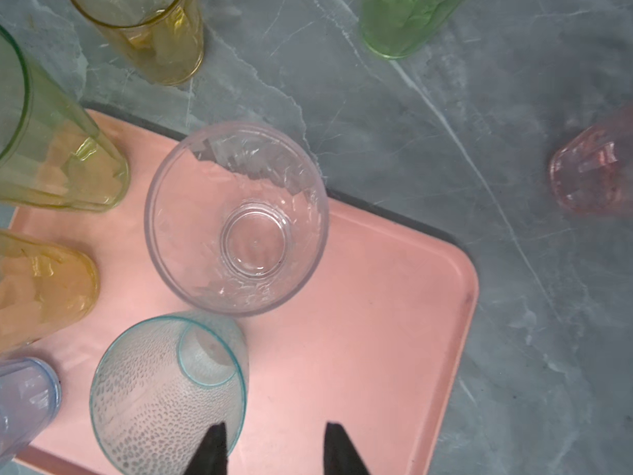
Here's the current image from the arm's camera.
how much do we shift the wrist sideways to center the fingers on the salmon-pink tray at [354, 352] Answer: My estimate is 7.1cm right.
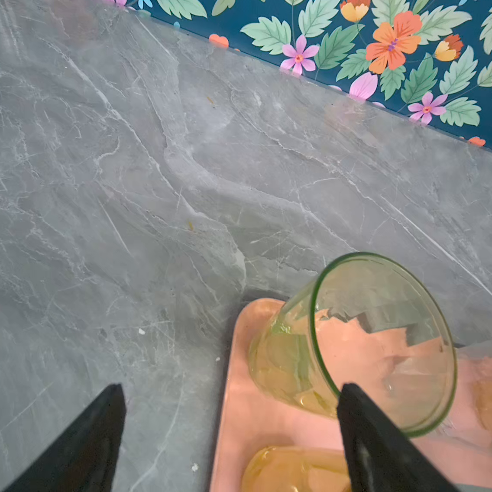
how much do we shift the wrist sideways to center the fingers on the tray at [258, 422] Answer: My estimate is 2.2cm right.
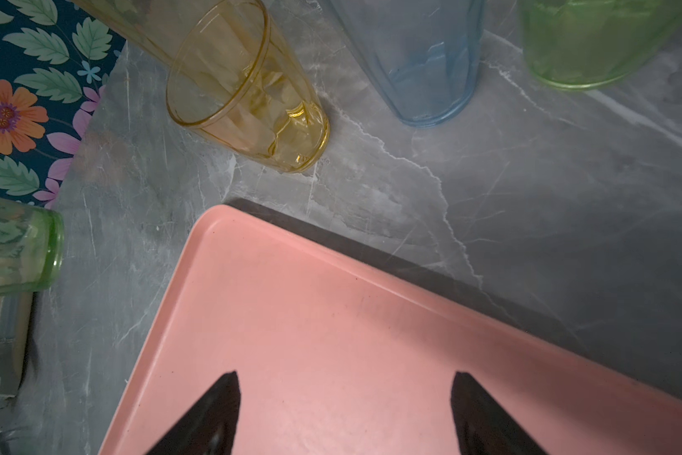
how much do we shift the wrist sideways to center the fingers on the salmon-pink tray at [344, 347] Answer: My estimate is 0.4cm right.
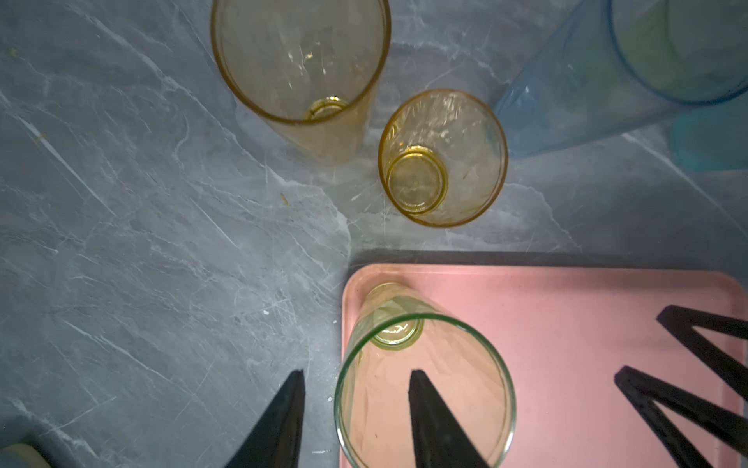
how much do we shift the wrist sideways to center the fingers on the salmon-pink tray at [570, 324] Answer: My estimate is 21.1cm right.
